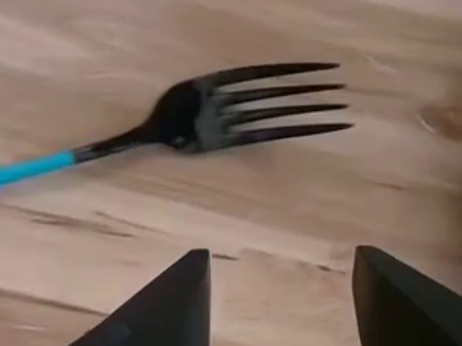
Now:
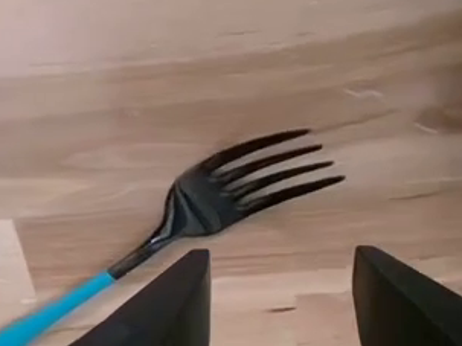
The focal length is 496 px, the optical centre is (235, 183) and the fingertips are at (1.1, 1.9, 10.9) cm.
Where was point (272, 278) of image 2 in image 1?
[231, 221]
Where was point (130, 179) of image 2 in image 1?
[129, 65]
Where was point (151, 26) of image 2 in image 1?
out of view
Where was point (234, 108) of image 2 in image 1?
[259, 33]
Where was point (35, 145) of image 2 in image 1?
out of view
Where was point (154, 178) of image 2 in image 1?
[154, 74]
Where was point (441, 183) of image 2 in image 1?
[418, 182]
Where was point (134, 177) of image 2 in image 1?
[135, 65]
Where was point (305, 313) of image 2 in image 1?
[248, 269]
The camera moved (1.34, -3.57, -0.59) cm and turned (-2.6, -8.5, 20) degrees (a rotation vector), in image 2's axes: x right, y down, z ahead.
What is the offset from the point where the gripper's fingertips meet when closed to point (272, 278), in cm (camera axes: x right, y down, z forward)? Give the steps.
In image 1: (231, 221)
Lens distortion: small
Corrected for the turn = (231, 221) rotated by (2.6, 8.5, -20) degrees = (313, 185)
Shift in y = 185 - 278 = -93 px
Pixels from centre = 185 - 183 = 2 px
Depth = (focal length * move down - pixels from centre * move ahead) / shift = (496 * (-3.57) - 2 * (-0.59)) / (-93) = (-1770.72 - (-1.18)) / (-93) = -1769.54 / (-93) = 19.0 cm
Right of the camera = (x - centre x) * depth / focal length = (272 - 235) * 19.0 / 496 = 1.4 cm
Down from the camera = (y - centre y) * depth / focal length = (278 - 183) * 19.0 / 496 = 3.6 cm
From the fingertips = (right, down, depth) - fingertips = (1.4, 3.6, 19.0) - (1.1, 1.9, 10.9) = (0.3, 1.7, 8.1) cm
Between the fingers? no
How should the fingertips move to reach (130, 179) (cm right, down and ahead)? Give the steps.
In image 1: (129, 65)
Lens distortion: small
Corrected for the turn = (129, 65) rotated by (2.6, 8.5, -20) degrees = (165, 75)
Shift in y = 75 - 179 = -104 px
Pixels from centre = 75 - 183 = -108 px
Depth = (focal length * move down - pixels from centre * move ahead) / shift = (496 * (-3.57) - (-108) * (-0.59)) / (-104) = (-1770.72 - 63.72) / (-104) = -1834.44 / (-104) = 17.6 cm
Right of the camera = (x - centre x) * depth / focal length = (130 - 235) * 17.6 / 496 = -3.7 cm
Down from the camera = (y - centre y) * depth / focal length = (179 - 183) * 17.6 / 496 = -0.1 cm
From the fingertips = (right, down, depth) - fingertips = (-3.7, -0.1, 17.6) - (1.1, 1.9, 10.9) = (-4.8, -2.0, 6.7) cm
Between the fingers? no
